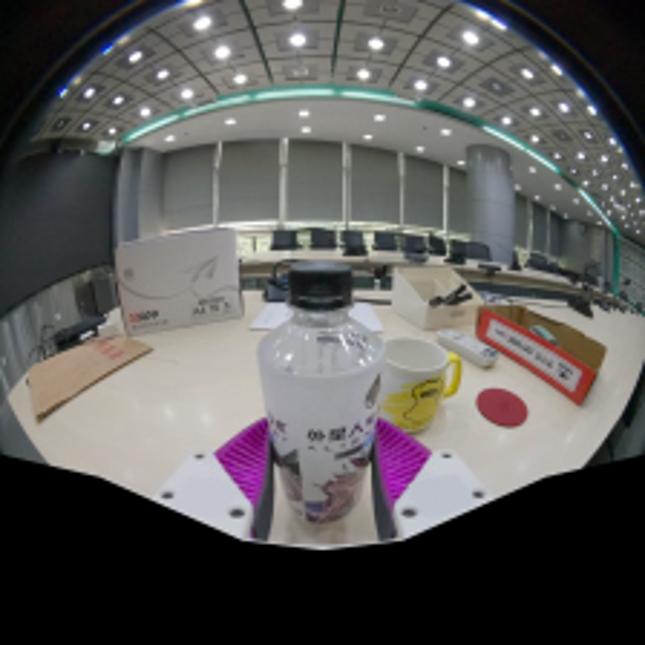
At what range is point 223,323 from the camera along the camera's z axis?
22.62 inches

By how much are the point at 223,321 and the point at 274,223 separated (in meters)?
4.761

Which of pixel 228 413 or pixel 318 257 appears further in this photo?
pixel 318 257

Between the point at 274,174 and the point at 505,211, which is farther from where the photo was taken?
the point at 274,174

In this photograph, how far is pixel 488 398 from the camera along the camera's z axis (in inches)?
11.50

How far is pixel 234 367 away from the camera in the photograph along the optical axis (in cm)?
39.0

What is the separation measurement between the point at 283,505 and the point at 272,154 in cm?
559.8

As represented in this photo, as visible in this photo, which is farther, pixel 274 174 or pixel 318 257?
pixel 274 174

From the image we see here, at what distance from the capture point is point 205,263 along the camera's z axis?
0.526 meters

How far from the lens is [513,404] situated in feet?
0.880

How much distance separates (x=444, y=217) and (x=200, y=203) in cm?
577.0

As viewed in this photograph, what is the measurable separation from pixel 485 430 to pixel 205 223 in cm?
543.7

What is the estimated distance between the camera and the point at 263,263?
182.4cm

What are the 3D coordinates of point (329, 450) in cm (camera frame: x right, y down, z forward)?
(0.2, 5.6, 10.0)

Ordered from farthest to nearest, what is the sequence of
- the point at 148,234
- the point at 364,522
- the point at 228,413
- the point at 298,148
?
the point at 298,148, the point at 148,234, the point at 228,413, the point at 364,522

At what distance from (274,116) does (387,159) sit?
2.856m

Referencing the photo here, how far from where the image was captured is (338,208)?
502.5 centimetres

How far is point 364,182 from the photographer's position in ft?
16.107

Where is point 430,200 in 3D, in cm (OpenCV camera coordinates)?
(262.4, -298.7, 529.1)

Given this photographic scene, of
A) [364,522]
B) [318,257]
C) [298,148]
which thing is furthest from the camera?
[298,148]

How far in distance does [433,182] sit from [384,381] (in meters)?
6.596

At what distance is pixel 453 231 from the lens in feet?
18.602

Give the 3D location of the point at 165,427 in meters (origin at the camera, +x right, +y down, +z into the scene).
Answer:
(-0.192, 0.129, 0.239)
